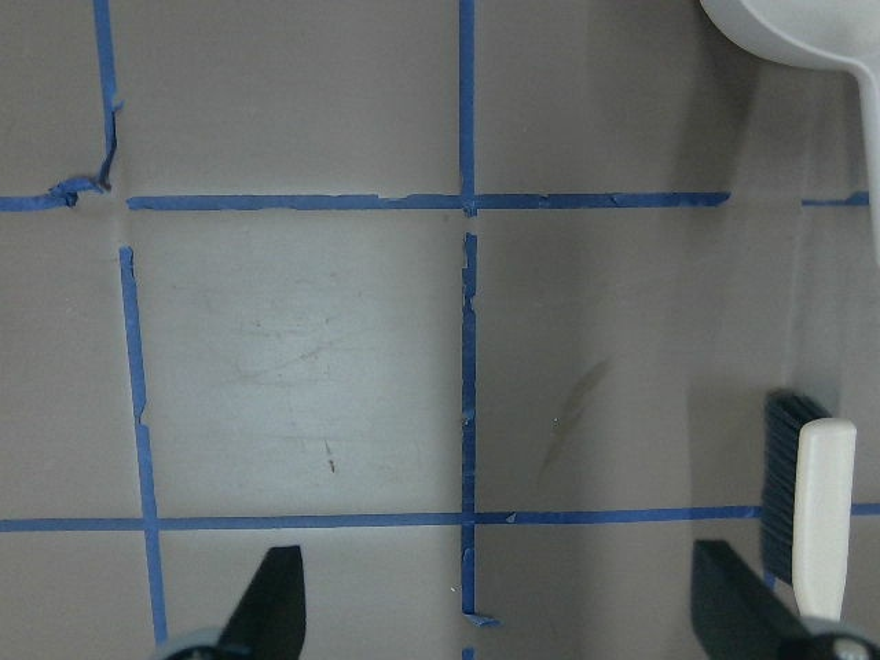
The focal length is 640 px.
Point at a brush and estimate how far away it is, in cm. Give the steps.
Pixel: (811, 446)
Opposite edges: (761, 502), (849, 506)
Size in pixels = √((849 - 761)² + (506 - 502)²) = 88 px
Physical size ≈ 6.7 cm
Distance = focal length × physical size / size in pixels = 640 × 6.7 / 88 = 48.7 cm
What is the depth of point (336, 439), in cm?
48.3
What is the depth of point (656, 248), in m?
0.458
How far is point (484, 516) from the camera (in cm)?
50.2
